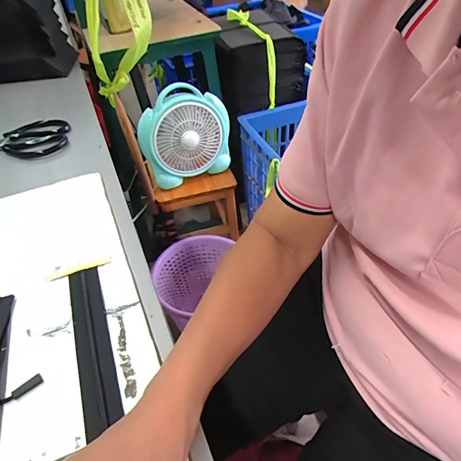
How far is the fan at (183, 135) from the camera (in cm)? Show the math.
Endpoints: (176, 82), (176, 187)
Actual size: about 27.9 cm
Size in the image = 187 - 82 = 105 px
Focal length: about 360 px
Depth = focal length * actual size / size in the image = 360 * 27.9 / 105 = 95.7 cm
